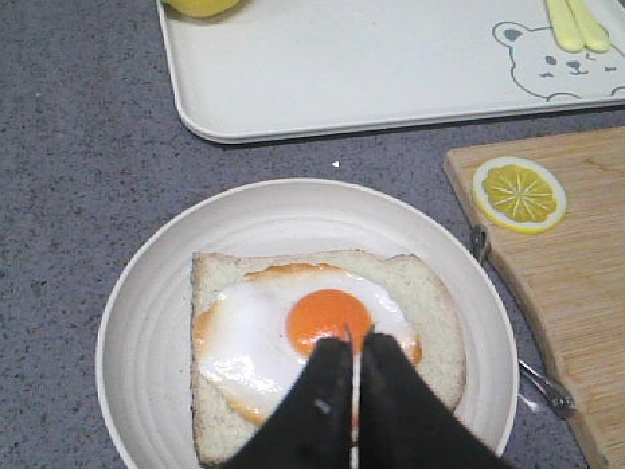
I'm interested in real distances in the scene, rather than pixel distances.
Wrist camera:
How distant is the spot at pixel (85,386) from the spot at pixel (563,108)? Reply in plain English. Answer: The distance is about 359 mm.
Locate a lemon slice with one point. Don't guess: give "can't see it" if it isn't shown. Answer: (518,195)
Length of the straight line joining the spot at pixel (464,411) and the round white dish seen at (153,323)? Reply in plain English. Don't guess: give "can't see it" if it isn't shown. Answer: Around 159 mm.
